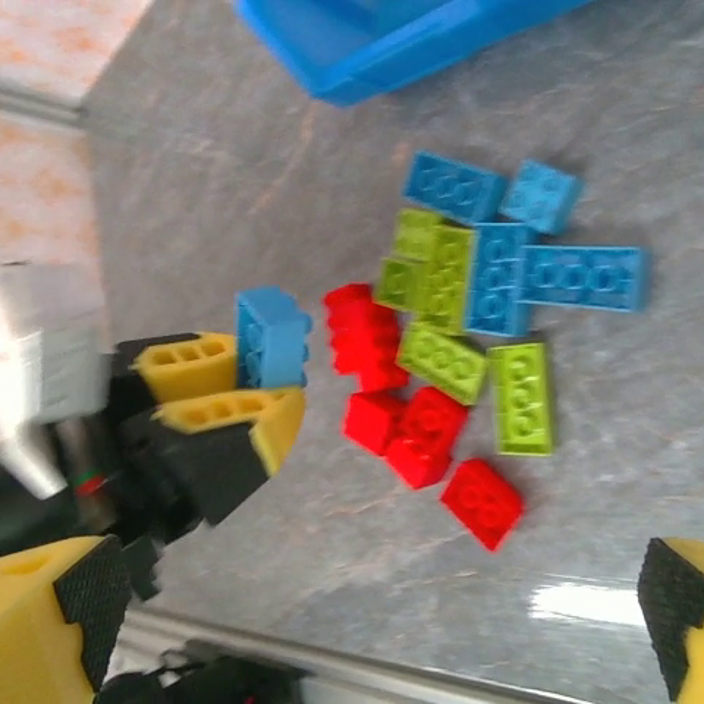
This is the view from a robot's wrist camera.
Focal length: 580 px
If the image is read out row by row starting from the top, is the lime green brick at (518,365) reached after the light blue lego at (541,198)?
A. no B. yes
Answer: B
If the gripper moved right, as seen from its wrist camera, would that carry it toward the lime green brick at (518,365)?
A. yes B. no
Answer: A
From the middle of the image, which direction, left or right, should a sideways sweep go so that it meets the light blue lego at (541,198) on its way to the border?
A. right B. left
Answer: A
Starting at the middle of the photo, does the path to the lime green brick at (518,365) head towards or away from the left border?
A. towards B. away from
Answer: B
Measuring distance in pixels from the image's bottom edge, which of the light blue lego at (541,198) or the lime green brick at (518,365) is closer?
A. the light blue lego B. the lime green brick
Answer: B
